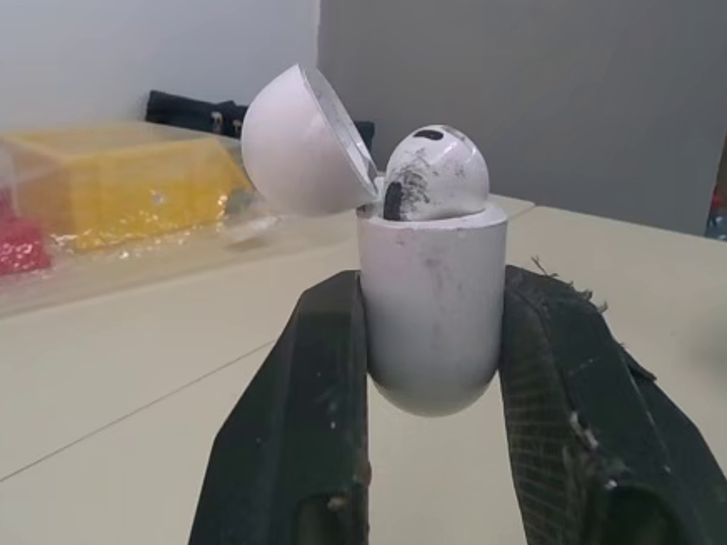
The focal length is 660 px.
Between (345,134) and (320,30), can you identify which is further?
(320,30)

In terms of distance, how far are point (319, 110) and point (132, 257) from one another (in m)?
0.44

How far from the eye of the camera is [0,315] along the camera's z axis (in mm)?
399

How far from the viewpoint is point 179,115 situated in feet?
2.35

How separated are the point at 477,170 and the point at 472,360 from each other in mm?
25

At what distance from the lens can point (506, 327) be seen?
0.09 metres

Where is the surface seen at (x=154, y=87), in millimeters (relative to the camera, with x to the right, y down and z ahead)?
(-245, -216, 746)

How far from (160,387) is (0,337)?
0.11 m

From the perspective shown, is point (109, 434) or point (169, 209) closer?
point (109, 434)

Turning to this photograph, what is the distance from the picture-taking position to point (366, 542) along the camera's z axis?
2.46 inches

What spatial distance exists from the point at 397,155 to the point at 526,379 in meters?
0.03

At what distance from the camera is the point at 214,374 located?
13.70 inches

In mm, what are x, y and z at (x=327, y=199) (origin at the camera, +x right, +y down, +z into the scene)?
(-5, -10, 86)

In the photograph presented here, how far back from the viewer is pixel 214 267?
49.5 centimetres

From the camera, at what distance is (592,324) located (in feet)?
0.25

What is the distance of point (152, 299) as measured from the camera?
0.43 m

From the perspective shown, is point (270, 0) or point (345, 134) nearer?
point (345, 134)
